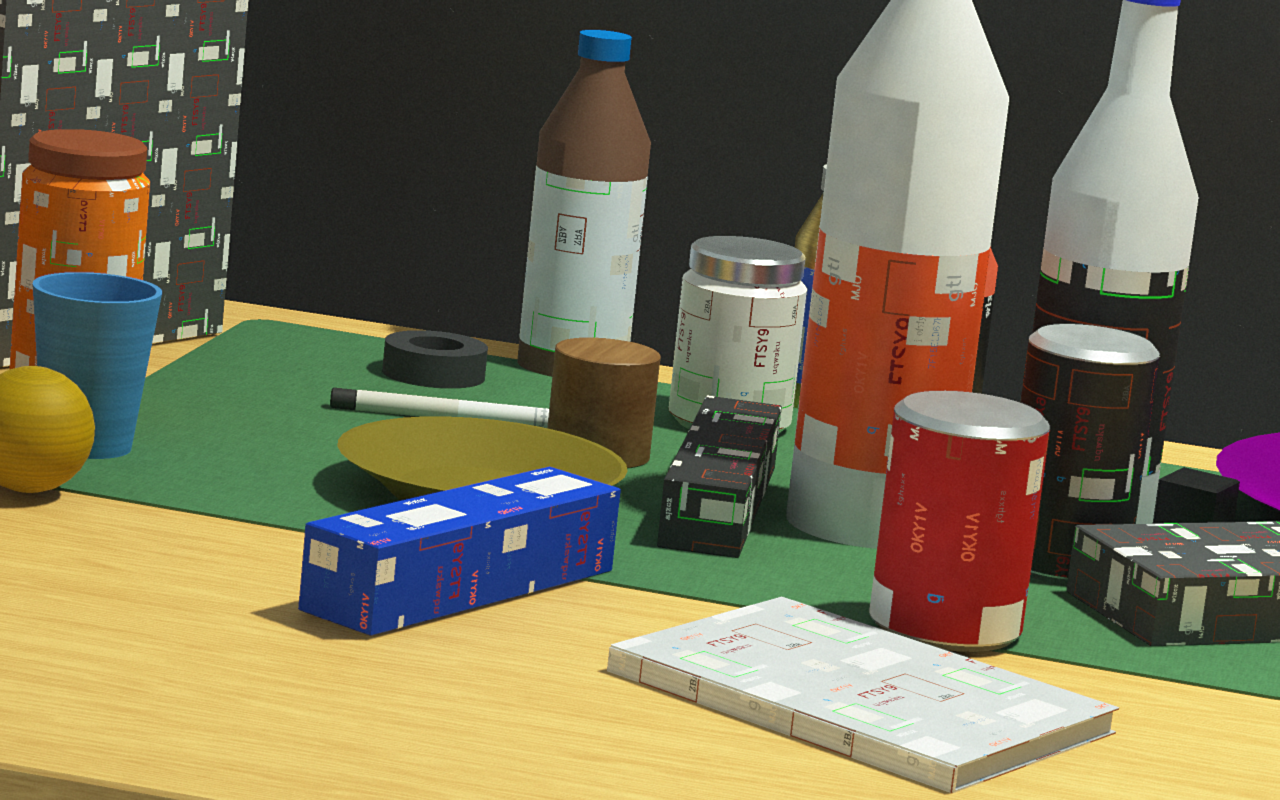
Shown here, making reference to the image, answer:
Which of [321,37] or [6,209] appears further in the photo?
[321,37]

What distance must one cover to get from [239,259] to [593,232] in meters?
0.548

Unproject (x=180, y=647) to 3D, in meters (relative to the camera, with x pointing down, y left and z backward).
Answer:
(0.110, 0.204, -1.737)

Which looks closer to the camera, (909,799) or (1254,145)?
(909,799)

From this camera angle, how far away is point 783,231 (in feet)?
8.723

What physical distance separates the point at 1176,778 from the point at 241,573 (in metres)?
0.456

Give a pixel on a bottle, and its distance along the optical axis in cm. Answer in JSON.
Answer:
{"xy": [586, 208], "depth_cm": 225.5}

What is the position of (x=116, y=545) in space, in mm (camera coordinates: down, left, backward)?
(70, 252, -1875)

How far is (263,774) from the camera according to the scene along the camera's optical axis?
5.218 ft

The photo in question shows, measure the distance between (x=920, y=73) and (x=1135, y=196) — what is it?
136 millimetres

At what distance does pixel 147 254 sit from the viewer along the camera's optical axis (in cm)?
223.8

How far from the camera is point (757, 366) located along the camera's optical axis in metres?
2.171

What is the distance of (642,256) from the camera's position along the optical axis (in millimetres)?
2683

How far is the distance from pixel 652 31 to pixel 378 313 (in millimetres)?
282

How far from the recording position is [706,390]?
2.177 metres

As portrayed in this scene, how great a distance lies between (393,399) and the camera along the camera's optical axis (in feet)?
7.072

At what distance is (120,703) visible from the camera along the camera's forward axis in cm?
165.6

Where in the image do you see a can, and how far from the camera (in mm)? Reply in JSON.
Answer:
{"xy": [959, 520], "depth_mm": 1824}

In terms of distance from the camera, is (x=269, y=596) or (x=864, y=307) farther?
(x=864, y=307)
